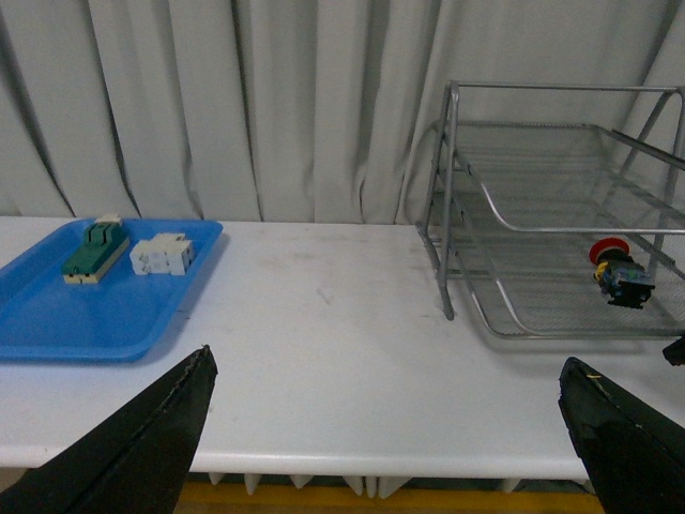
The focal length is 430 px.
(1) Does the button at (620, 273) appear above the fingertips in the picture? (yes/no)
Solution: Yes.
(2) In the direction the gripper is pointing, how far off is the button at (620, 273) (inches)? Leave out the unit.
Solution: 10
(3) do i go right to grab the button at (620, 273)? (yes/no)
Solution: Yes.
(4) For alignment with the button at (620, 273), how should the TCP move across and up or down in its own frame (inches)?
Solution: 10 right, then 5 down
